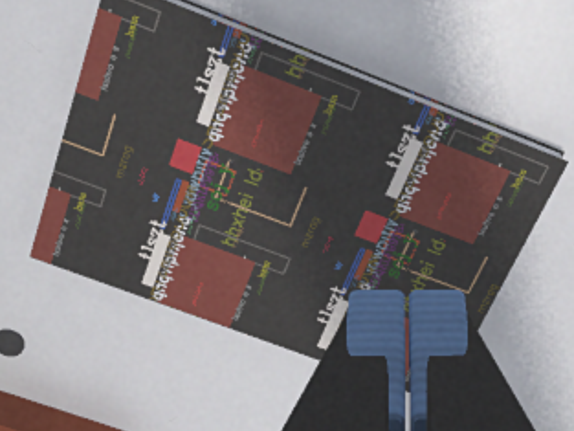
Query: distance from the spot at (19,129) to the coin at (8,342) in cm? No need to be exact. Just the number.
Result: 14
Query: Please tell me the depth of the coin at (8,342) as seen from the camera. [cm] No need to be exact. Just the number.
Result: 53
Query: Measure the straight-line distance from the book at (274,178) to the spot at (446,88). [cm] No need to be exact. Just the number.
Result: 10
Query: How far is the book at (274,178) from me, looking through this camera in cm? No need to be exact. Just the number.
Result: 44
